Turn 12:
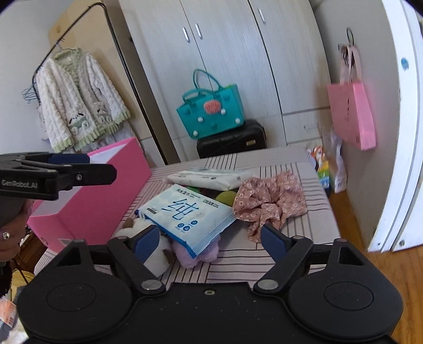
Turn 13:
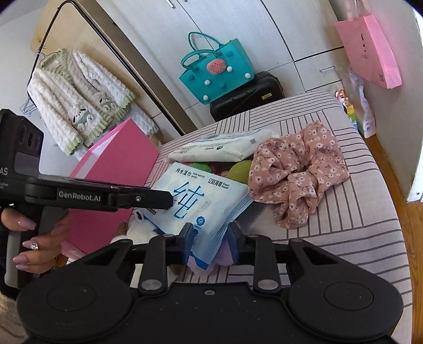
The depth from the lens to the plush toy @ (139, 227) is 18.9 cm.
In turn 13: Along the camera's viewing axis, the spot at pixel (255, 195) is 16.7 cm out.
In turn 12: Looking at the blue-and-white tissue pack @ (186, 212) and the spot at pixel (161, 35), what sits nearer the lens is the blue-and-white tissue pack @ (186, 212).
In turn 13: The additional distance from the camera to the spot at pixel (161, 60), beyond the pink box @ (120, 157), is 53.6 cm.
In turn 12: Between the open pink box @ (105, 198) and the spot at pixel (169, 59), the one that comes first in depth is the open pink box @ (105, 198).
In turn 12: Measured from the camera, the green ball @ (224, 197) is 27.4 cm away.
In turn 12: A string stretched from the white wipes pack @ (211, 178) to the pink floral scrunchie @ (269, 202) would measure 9.5 cm.
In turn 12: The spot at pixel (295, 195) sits 25.5 cm from the camera.
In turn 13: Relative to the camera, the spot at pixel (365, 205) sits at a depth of 13.4 cm.
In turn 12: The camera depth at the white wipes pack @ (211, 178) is 30.0 cm.
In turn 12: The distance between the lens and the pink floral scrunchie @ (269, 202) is 25.3 cm.
